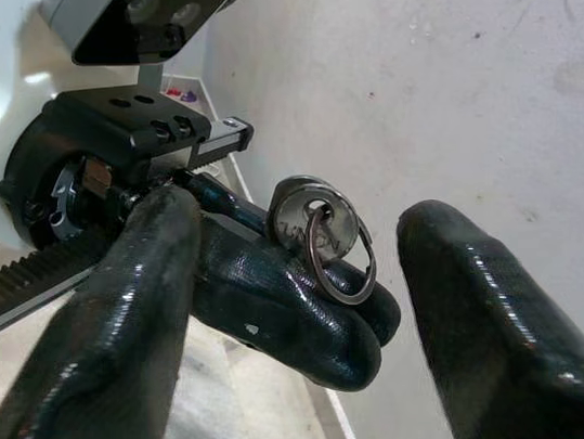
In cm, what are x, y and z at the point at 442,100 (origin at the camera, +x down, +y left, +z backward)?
(-18.6, -23.3, -68.0)

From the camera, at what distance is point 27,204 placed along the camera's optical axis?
0.375 ft

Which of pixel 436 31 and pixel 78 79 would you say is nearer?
pixel 78 79

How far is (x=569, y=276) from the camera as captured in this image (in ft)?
1.666

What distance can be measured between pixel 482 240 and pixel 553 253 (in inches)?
20.60

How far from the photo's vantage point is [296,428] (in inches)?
39.11

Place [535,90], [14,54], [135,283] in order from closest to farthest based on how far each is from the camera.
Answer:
[135,283] < [14,54] < [535,90]

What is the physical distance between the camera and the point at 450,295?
0.079 meters

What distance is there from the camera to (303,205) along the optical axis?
0.395ft

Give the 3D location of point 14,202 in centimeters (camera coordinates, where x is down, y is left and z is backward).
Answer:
(-0.5, 7.5, -11.5)

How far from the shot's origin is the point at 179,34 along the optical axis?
0.124 metres

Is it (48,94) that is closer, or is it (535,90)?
(48,94)

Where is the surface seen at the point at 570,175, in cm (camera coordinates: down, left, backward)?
(-5.1, -31.6, -50.4)

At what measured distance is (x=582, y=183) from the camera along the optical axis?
492 mm

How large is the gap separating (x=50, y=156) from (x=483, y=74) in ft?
2.041

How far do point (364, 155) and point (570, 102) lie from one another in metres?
0.410

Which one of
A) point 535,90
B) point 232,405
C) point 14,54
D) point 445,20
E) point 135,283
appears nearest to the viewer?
point 135,283

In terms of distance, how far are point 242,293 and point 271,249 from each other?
1.4cm

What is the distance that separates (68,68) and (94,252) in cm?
5.0

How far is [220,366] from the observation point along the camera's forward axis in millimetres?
1053

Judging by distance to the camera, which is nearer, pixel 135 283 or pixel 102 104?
pixel 135 283

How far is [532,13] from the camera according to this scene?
54.0cm

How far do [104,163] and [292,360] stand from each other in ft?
0.235
